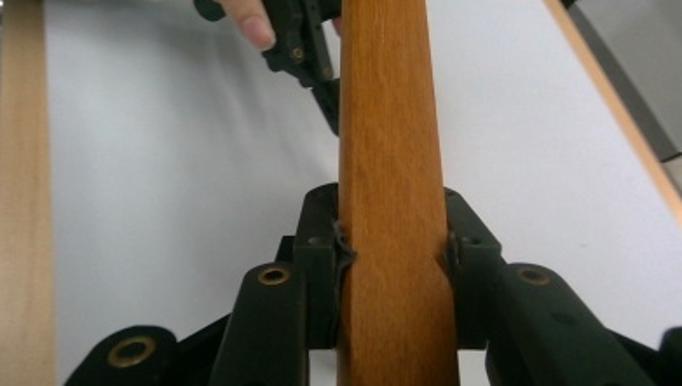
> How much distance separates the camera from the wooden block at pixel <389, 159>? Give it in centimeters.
8.7 cm.
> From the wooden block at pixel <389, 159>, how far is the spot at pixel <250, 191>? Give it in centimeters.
18.1 cm.
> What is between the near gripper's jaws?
a brown wooden bar
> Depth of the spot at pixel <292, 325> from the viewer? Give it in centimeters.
6.1 cm.
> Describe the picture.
A black gripper holds a long brown wooden bar above a white surface with wooden edges, while a hand and another black jointed device are visible near the top.
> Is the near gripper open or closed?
It is closed on an object, which keeps its jaws apart.
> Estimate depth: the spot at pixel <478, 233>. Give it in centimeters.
8.3 cm.
